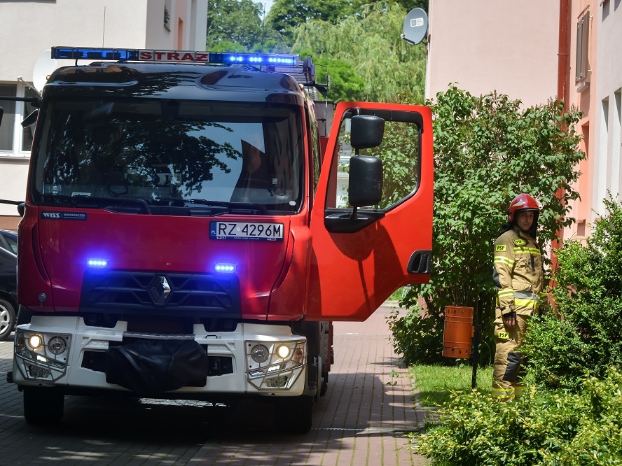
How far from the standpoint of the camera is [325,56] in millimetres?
45091

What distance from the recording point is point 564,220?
1326 cm

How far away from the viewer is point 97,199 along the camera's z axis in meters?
8.09

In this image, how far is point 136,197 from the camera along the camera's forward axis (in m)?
8.09

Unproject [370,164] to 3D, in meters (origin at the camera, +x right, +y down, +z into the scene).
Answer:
(0.45, -0.52, 7.95)

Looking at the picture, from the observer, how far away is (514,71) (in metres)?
24.4

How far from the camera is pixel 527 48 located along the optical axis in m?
24.3

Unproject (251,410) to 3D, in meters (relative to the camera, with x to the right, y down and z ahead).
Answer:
(-0.60, 1.79, 10.53)

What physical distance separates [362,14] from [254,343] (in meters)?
43.5

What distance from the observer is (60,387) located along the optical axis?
805 centimetres

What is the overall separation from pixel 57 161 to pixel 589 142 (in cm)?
1245

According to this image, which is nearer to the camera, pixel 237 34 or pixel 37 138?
pixel 37 138

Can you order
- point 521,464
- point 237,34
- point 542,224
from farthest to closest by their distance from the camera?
point 237,34 > point 542,224 > point 521,464

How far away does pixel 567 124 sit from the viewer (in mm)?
13490

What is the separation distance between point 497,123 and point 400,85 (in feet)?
93.5

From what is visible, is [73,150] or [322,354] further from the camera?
[322,354]

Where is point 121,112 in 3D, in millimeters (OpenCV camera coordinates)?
(-1506, -960, 8305)

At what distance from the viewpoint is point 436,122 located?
13.4 metres

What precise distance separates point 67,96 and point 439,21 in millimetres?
17640

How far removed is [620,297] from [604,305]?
0.12 m

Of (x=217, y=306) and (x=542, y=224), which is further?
(x=542, y=224)

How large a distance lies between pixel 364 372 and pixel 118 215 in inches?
266

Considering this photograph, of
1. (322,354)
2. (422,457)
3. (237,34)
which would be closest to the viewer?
(422,457)
